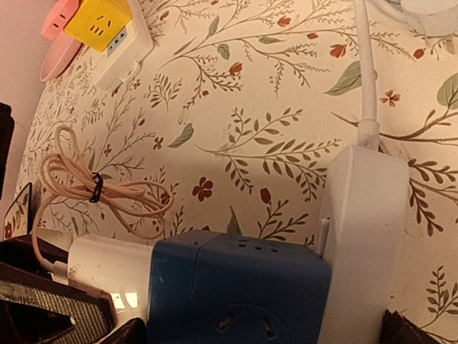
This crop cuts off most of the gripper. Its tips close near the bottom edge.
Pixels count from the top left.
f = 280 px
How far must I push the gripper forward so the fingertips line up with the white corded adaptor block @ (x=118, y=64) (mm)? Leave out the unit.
221
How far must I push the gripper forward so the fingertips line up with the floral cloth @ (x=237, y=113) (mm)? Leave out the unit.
129
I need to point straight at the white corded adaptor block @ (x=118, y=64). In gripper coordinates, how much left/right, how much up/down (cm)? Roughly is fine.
left by 15, then up by 11
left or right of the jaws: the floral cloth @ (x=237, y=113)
left
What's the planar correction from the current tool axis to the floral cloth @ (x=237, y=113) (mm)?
left by 17, then up by 58
